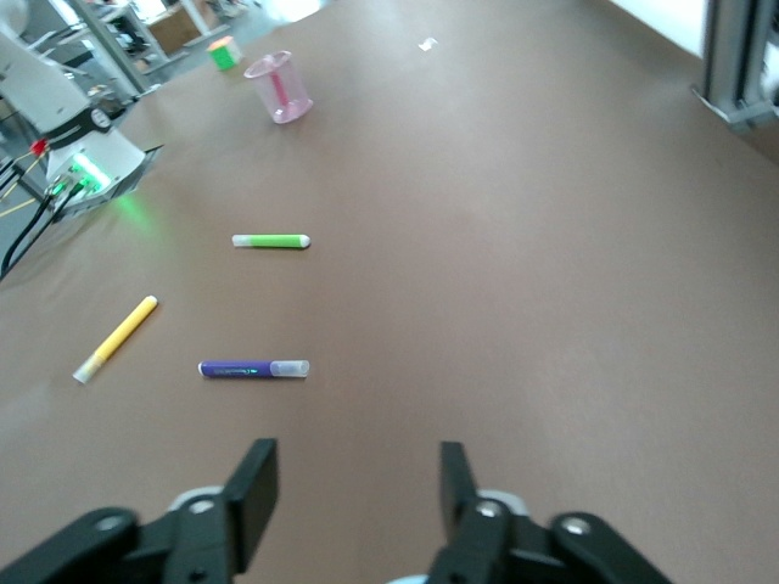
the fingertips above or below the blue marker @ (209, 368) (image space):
Below.
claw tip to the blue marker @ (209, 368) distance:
36.1 cm.
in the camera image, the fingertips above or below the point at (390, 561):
Above.
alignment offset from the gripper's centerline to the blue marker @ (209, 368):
Left by 17.2 cm, down by 5.2 cm.
